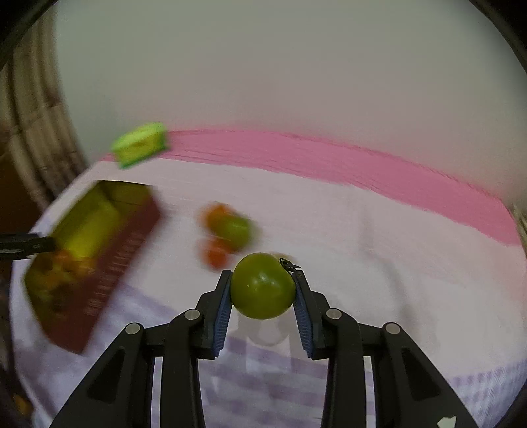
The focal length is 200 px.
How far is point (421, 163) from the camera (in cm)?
32.4
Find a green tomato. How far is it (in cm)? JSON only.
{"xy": [262, 287], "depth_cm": 9.6}
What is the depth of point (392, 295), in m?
0.16
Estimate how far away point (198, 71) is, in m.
0.36
